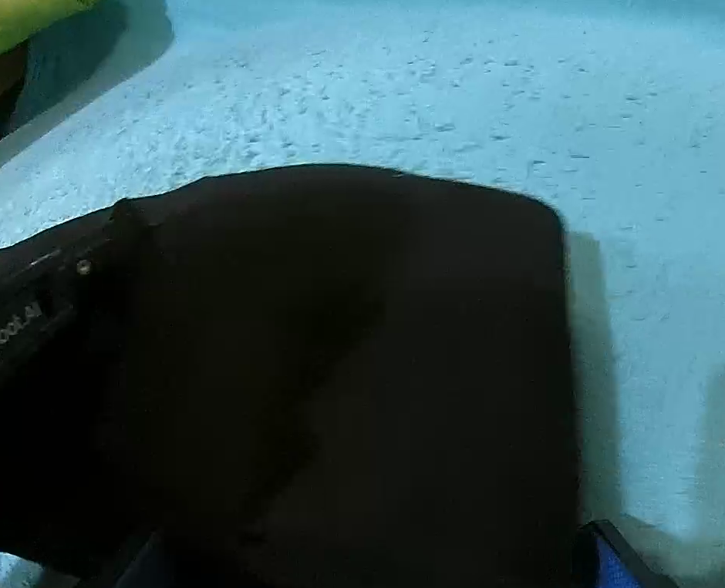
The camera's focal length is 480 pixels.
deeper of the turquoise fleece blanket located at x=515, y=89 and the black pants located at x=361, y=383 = the turquoise fleece blanket
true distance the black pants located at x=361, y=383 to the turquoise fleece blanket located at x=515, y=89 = 24.0 centimeters
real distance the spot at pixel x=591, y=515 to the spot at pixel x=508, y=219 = 9.5 centimeters
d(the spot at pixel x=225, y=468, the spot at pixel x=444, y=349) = 6.6 centimeters
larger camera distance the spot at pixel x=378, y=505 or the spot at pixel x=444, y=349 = the spot at pixel x=444, y=349
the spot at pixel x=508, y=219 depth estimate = 15.1 centimeters
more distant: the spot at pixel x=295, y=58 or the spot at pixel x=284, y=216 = the spot at pixel x=295, y=58
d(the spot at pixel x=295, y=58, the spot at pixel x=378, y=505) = 37.8 centimeters
